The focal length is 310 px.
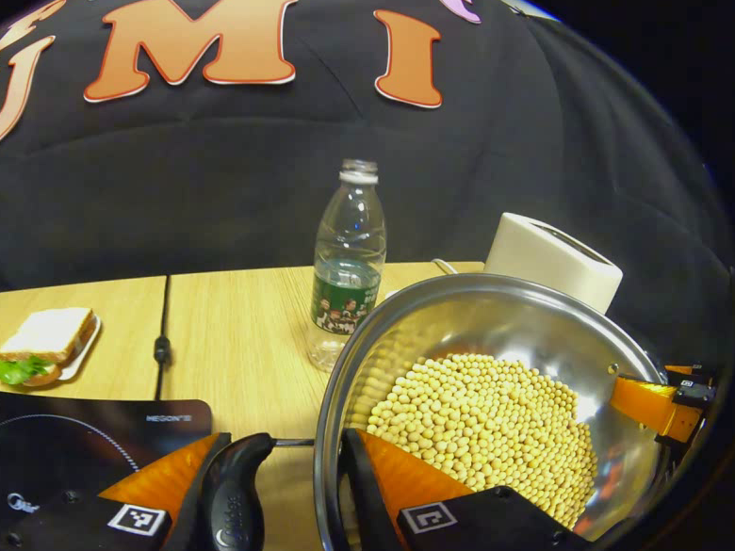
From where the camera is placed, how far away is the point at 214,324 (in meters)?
0.318

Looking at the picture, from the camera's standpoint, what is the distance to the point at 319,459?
0.304 feet

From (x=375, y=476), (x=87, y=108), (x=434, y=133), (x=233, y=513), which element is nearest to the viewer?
(x=233, y=513)

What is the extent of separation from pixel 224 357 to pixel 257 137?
367 millimetres

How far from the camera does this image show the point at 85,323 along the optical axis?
228 millimetres

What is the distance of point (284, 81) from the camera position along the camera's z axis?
0.362 m

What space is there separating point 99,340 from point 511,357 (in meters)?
0.438

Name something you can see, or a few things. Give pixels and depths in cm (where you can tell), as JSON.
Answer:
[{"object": "induction cooktop", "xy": [54, 443]}, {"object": "worktop", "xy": [234, 338], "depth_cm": 30.4}, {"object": "pot", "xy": [487, 319], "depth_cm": 23.1}]

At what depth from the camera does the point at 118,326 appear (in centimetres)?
27.2

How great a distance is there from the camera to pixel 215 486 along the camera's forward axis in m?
0.071

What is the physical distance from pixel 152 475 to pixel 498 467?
0.626ft

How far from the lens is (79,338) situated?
0.686 ft

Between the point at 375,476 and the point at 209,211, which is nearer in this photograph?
the point at 375,476

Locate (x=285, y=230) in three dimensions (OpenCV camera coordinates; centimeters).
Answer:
(-14.0, -9.1, 50.6)

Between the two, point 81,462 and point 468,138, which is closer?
point 81,462

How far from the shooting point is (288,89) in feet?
1.221

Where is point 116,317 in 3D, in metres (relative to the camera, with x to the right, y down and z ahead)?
(-0.320, 0.058, 0.285)

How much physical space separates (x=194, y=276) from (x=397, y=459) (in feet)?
1.441
